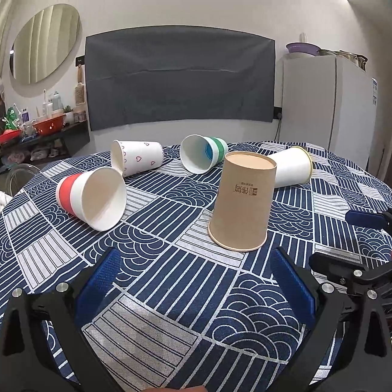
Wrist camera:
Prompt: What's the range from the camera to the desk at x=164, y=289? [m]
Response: The camera is 0.143 m from the desk at x=164, y=289.

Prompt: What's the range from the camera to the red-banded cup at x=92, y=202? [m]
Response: The camera is 0.190 m from the red-banded cup at x=92, y=202.

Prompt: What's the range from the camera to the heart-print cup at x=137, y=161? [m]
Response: The camera is 0.314 m from the heart-print cup at x=137, y=161.

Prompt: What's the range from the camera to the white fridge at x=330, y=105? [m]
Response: The camera is 0.660 m from the white fridge at x=330, y=105.

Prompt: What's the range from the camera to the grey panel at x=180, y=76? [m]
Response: The camera is 0.877 m from the grey panel at x=180, y=76.

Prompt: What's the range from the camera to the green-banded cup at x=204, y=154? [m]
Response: The camera is 0.361 m from the green-banded cup at x=204, y=154.

